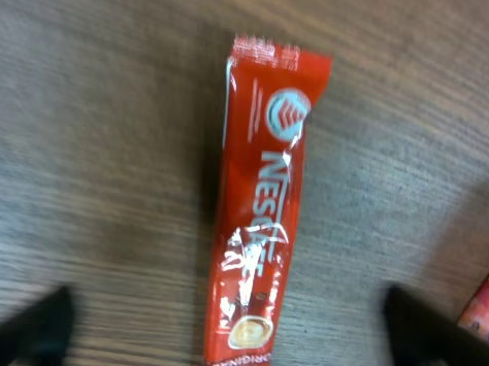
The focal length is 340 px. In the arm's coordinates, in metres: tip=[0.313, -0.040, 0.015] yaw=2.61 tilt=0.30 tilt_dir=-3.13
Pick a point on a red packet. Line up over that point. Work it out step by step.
Red packet: at (276, 72)
Going straight down, the gripper lands at: (214, 266)
Offset right in the picture ≈ 0.019 m
Offset up in the picture ≈ 0.062 m
Picture right, in the arm's axes = (cos(yaw), sin(yaw)) = (cos(2.61), sin(2.61)) = (-0.862, 0.507)
Picture up, in the arm's axes = (-sin(yaw), cos(yaw)) = (-0.507, -0.862)
Move = offset right × picture right + offset up × picture up = 0.019 × (-0.862, 0.507) + 0.062 × (-0.507, -0.862) = (-0.048, -0.044) m
Target = tip + move = (0.313, -0.040) + (-0.048, -0.044) = (0.265, -0.084) m
Length of the move = √((-0.048)² + (-0.044)²) = 0.065 m
Lined up before moving (within 0.02 m)? 0.065 ≥ 0.02, so no
